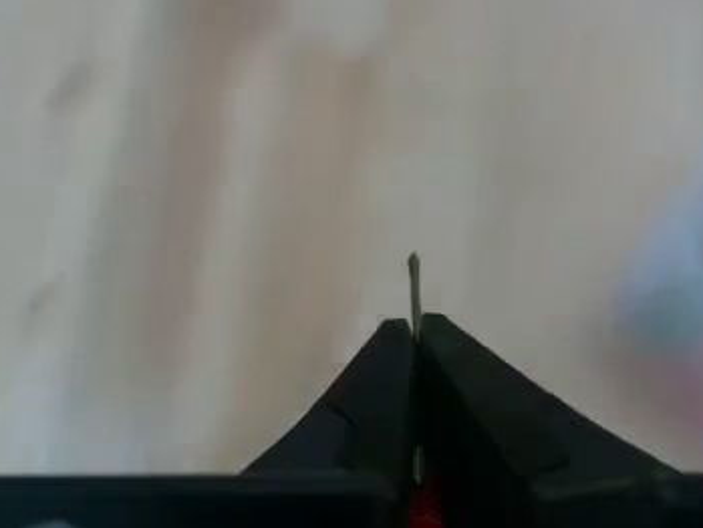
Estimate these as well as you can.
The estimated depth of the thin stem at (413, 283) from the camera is 21.1 cm.
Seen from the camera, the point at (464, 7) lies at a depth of 24.1 cm.
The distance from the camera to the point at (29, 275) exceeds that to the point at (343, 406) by 12.7 cm.
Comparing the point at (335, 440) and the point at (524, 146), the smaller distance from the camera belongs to the point at (335, 440).
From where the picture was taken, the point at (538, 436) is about 6.6 cm away.
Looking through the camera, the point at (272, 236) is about 21.1 cm away.
